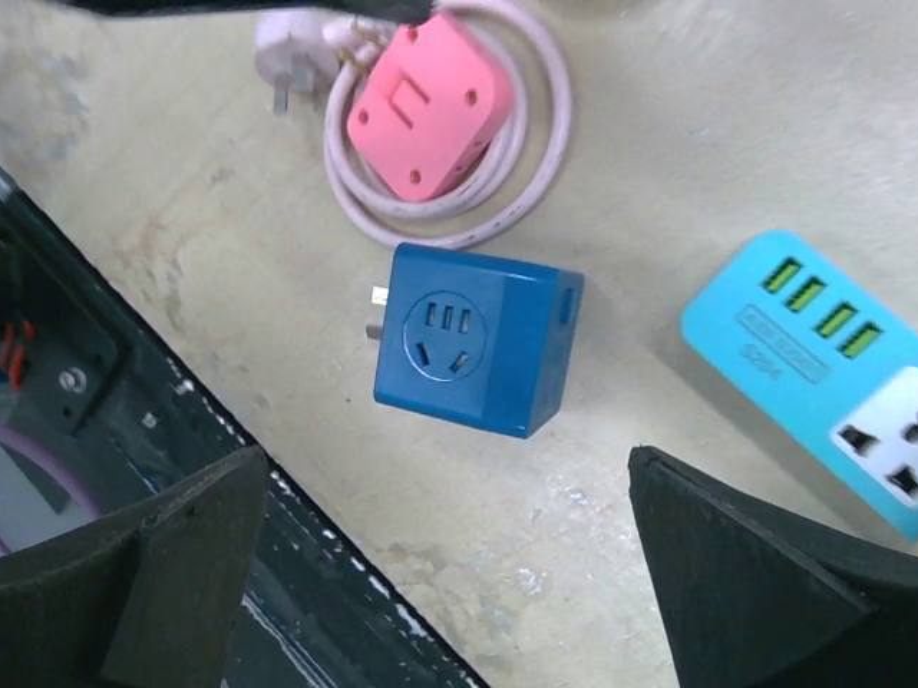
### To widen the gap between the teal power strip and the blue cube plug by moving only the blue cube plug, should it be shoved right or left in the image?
Left.

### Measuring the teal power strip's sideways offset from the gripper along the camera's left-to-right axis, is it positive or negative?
Positive.

